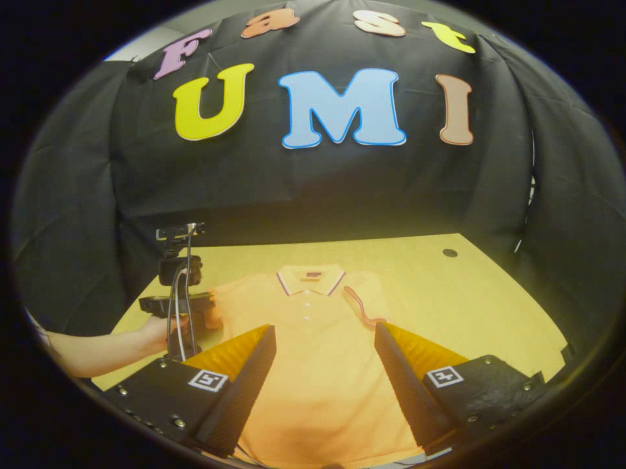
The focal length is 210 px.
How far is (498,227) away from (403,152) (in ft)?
1.763

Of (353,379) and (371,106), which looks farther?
(371,106)

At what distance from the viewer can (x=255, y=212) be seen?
0.653m

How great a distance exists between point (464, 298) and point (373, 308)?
249mm

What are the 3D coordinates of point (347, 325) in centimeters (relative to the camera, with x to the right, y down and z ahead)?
(6.8, 20.4, 37.3)

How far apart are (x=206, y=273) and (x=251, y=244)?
0.209 meters

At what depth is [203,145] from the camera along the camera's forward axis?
1.807 feet

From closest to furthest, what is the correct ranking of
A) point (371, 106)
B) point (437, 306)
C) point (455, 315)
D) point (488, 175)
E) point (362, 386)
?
point (362, 386)
point (455, 315)
point (437, 306)
point (371, 106)
point (488, 175)

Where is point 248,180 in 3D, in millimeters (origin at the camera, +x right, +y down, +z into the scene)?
(-199, -189, 605)

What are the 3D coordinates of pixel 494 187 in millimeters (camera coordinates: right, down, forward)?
(668, -208, 533)

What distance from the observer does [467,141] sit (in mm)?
477

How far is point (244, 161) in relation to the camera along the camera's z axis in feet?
1.902

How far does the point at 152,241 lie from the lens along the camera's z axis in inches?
25.19

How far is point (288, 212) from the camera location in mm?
653

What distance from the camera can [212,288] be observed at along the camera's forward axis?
493mm

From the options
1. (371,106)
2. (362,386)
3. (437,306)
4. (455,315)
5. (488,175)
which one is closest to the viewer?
(362,386)

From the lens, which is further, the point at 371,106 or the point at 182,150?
the point at 182,150

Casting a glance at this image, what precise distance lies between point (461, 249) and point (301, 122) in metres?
0.694

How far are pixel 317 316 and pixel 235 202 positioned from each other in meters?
0.468

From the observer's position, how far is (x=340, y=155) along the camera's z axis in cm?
55.6

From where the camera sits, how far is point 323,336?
352 millimetres

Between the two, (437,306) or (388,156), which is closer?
(437,306)

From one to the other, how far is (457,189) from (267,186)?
2.097ft
